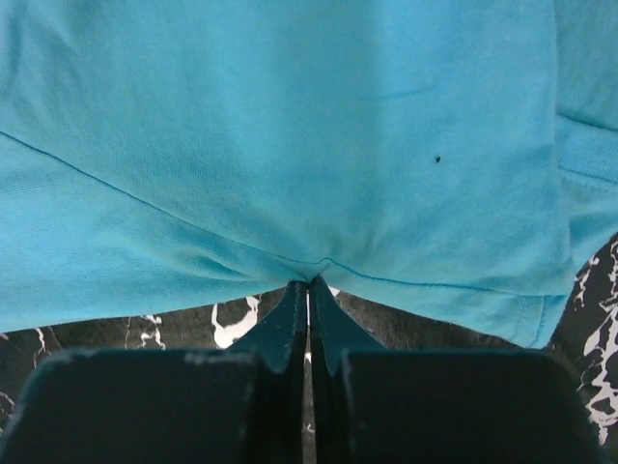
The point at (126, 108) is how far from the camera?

119 millimeters.

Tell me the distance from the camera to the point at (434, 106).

122 millimeters.

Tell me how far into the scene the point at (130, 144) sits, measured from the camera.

123 millimeters.

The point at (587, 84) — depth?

122 millimeters.

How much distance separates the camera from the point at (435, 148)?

127 millimeters.

